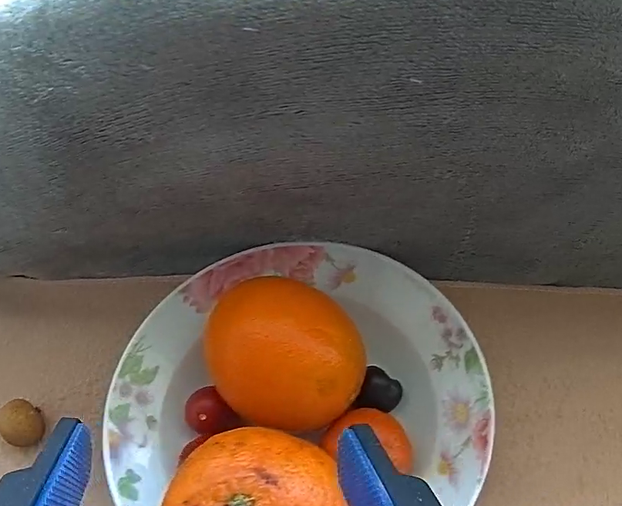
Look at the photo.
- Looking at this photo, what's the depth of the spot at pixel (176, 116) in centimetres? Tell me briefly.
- 16 centimeters, roughly.
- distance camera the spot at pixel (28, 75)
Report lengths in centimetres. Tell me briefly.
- 14 centimeters, roughly.
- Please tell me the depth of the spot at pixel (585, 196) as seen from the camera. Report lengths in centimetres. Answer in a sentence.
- The spot at pixel (585, 196) sits about 18 centimeters away.
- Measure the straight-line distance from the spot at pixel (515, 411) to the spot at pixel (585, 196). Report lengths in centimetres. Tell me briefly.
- approx 11 centimeters
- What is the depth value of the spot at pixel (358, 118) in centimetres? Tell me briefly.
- Close to 16 centimeters.
